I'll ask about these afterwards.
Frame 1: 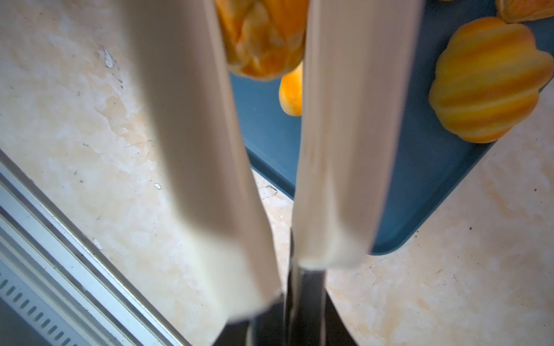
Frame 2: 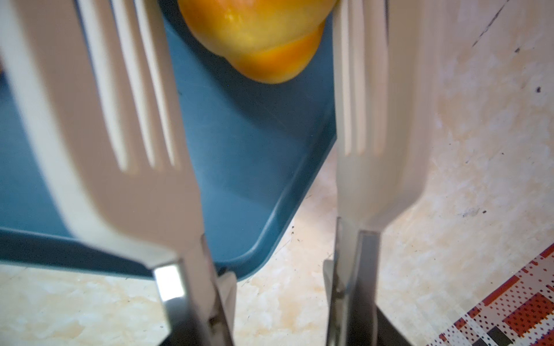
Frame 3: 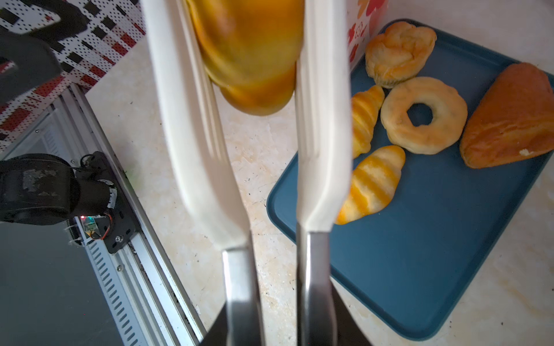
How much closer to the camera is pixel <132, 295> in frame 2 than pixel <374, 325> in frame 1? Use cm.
8.3
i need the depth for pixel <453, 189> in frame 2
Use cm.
17.8
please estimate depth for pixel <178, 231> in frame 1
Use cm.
21.9
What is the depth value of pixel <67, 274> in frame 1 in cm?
23.1
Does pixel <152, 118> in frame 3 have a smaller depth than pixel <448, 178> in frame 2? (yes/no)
no
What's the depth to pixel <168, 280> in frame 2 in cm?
5.9
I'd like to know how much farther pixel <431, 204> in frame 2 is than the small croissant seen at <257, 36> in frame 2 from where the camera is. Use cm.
11.3
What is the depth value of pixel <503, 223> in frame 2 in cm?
22.2
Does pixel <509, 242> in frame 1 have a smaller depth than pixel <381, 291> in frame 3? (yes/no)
yes
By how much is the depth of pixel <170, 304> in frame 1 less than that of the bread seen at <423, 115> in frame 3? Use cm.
5.5
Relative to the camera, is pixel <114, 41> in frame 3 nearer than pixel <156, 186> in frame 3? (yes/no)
no
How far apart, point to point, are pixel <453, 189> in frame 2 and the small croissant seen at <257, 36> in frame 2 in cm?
20.9
